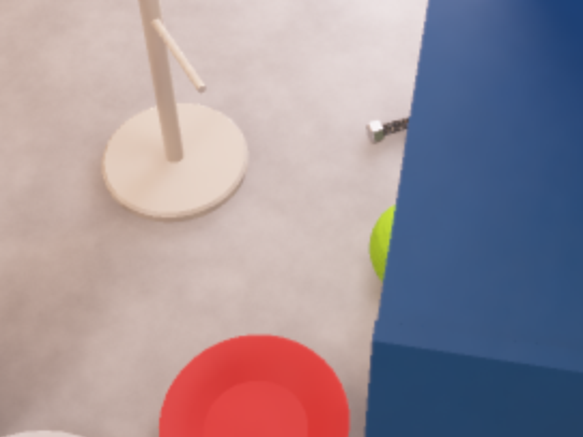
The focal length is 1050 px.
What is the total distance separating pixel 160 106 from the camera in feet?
2.950

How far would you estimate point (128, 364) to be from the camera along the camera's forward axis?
0.863m

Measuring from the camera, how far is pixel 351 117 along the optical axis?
3.299 feet

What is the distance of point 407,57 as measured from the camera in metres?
1.050

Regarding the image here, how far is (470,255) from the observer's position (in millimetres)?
282

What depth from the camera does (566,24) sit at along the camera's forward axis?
0.331 meters

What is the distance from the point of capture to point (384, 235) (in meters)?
0.849

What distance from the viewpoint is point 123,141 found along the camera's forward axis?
97.7cm
